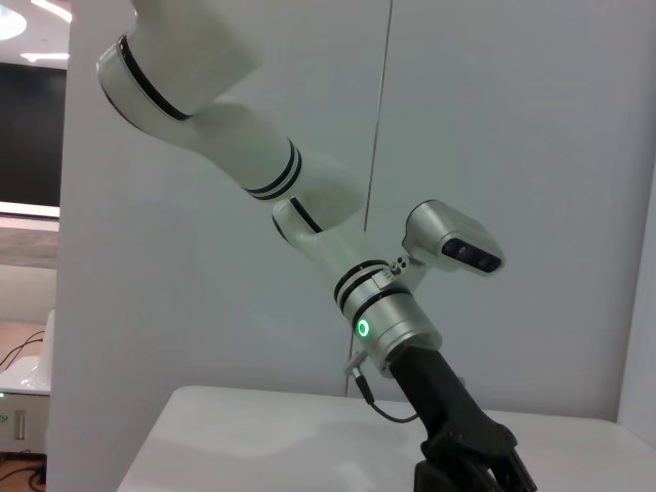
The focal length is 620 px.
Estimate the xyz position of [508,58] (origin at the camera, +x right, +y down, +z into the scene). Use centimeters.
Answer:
(20.9, -22.7, 75.0)

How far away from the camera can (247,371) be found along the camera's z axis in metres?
0.784

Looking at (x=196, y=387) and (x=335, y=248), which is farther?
(x=196, y=387)

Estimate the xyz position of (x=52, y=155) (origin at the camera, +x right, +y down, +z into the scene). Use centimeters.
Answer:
(-220.9, -73.0, 491.1)

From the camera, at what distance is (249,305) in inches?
30.38

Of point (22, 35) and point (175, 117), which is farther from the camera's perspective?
point (22, 35)

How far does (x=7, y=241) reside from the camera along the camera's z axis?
459.2 centimetres

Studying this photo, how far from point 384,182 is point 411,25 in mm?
188

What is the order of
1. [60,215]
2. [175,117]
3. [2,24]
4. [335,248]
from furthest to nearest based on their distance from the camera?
[2,24] > [60,215] > [335,248] > [175,117]

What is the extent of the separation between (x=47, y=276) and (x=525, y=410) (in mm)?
3757

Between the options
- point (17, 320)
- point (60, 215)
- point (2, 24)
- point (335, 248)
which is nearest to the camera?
point (335, 248)

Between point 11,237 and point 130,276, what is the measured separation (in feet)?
14.957

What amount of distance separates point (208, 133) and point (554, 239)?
0.508 metres

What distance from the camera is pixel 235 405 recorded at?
2.352 ft

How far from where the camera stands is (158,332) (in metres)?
0.770

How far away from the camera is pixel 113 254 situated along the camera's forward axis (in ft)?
2.473

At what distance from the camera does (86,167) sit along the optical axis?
29.04 inches

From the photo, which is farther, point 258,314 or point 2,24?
point 2,24

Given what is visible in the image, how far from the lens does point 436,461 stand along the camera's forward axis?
41.7 centimetres

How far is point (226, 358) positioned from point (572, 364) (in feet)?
1.454

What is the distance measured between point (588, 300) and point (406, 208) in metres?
0.263

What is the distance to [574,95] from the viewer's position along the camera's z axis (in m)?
0.760

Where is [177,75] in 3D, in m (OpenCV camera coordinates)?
(-0.096, -0.106, 0.384)
